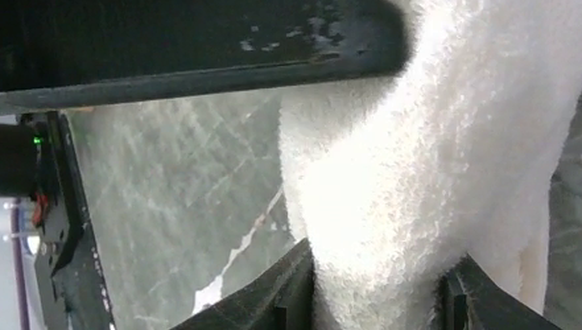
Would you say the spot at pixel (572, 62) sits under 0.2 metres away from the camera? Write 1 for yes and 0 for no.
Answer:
1
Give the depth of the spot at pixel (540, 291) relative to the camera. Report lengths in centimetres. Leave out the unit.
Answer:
14.2
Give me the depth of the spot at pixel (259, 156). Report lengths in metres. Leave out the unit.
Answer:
0.283
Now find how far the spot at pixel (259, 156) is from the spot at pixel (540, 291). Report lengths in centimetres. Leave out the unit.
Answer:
16.6
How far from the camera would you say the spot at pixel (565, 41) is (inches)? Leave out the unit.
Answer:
4.3
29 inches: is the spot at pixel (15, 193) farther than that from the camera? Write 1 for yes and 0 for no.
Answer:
0
